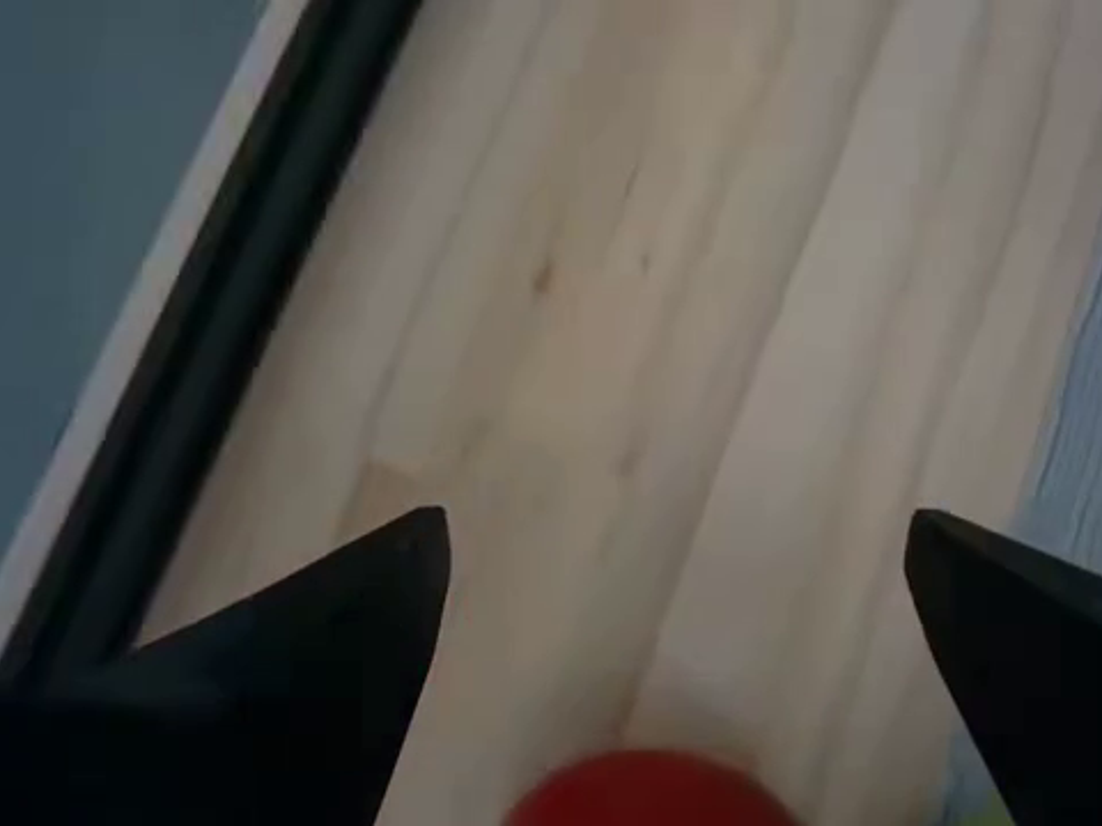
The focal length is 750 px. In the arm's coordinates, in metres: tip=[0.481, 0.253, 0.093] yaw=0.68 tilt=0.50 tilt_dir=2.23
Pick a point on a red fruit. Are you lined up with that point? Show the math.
Red fruit: at (643, 788)
Going straight down, the gripper lands at: (659, 543)
Offset right in the image ≈ -0.005 m
Offset up in the image ≈ -0.050 m
Image right, in the arm's axes = (cos(yaw), sin(yaw)) = (cos(0.68), sin(0.68)) = (0.778, 0.629)
Image up, in the arm's axes = (-sin(yaw), cos(yaw)) = (-0.629, 0.778)
Move = offset right × image right + offset up × image up = -0.005 × (0.778, 0.629) + (-0.050) × (-0.629, 0.778) = (0.028, -0.042) m
Target = tip + move = (0.481, 0.253) + (0.028, -0.042) = (0.509, 0.211) m
Distance to move = √(0.028² + (-0.042)²) = 0.050 m
Lined up (within 0.02 m)? 0.050 ≥ 0.02, so no
